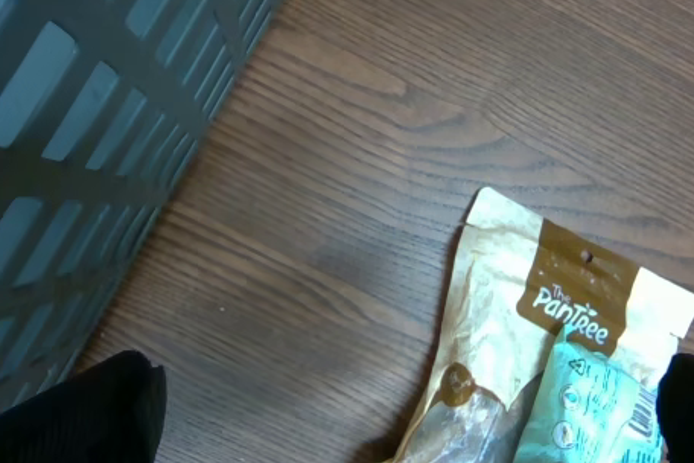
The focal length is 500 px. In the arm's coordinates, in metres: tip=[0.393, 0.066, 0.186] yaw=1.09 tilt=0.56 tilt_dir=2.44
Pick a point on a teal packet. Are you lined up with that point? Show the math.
Teal packet: at (591, 436)
Going straight down, the gripper lands at: (348, 294)
Gap right in the image ≈ 0.122 m
Gap up in the image ≈ -0.068 m
Image right, in the arm's axes = (cos(yaw), sin(yaw)) = (cos(1.09), sin(1.09)) = (0.462, 0.887)
Image up, in the arm's axes = (-sin(yaw), cos(yaw)) = (-0.887, 0.462)
Move = gap right × image right + gap up × image up = 0.122 × (0.462, 0.887) + (-0.068) × (-0.887, 0.462) = (0.117, 0.077) m
Target = tip + move = (0.393, 0.066) + (0.117, 0.077) = (0.510, 0.143) m
Distance to move = √(0.117² + 0.077²) = 0.140 m
Lined up (within 0.02 m)? 0.140 ≥ 0.02, so no
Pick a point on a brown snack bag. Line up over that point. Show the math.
Brown snack bag: at (536, 280)
Going straight down, the gripper lands at: (348, 294)
Gap right in the image ≈ 0.105 m
Gap up in the image ≈ 0.009 m
Image right, in the arm's axes = (cos(yaw), sin(yaw)) = (cos(1.09), sin(1.09)) = (0.462, 0.887)
Image up, in the arm's axes = (-sin(yaw), cos(yaw)) = (-0.887, 0.462)
Move = gap right × image right + gap up × image up = 0.105 × (0.462, 0.887) + 0.009 × (-0.887, 0.462) = (0.041, 0.097) m
Target = tip + move = (0.393, 0.066) + (0.041, 0.097) = (0.434, 0.163) m
Distance to move = √(0.041² + 0.097²) = 0.105 m
Lined up to begin with (within 0.02 m)? 0.105 ≥ 0.02, so no
